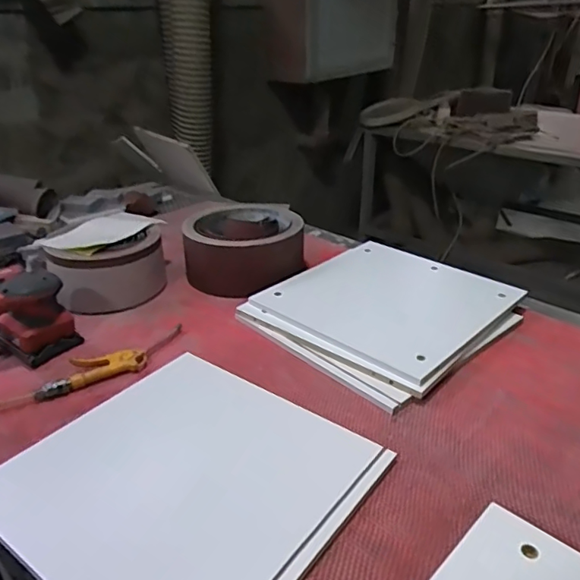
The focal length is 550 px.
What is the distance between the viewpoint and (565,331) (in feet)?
3.240

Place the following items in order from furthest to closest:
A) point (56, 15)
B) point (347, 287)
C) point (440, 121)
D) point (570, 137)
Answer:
point (440, 121), point (570, 137), point (56, 15), point (347, 287)

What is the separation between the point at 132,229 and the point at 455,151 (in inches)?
74.68

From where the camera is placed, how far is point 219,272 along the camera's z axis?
44.65 inches

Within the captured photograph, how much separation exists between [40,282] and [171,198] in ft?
3.329

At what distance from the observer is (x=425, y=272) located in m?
1.146

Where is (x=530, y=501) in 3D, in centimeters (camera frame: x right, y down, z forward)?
(28.5, 25.0, 64.9)

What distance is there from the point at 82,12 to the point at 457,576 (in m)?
2.349

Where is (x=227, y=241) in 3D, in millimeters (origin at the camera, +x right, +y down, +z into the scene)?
(-134, -103, 1170)

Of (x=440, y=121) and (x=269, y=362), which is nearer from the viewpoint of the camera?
(x=269, y=362)

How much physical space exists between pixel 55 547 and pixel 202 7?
179.8cm

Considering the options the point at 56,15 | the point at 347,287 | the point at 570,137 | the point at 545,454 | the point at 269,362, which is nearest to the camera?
the point at 545,454

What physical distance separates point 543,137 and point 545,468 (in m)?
2.022

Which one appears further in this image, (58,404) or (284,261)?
(284,261)

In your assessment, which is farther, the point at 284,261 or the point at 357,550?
the point at 284,261

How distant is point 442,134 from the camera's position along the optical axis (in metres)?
2.628

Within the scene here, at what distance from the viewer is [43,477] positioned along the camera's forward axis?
826mm

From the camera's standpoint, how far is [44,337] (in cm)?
91.4

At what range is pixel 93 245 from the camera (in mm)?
1076

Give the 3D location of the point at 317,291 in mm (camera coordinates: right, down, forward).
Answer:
(56, 4, 1106)

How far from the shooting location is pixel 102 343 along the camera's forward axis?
3.298 ft

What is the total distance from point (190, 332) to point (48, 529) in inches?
15.73

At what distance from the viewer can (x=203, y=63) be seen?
2066 millimetres
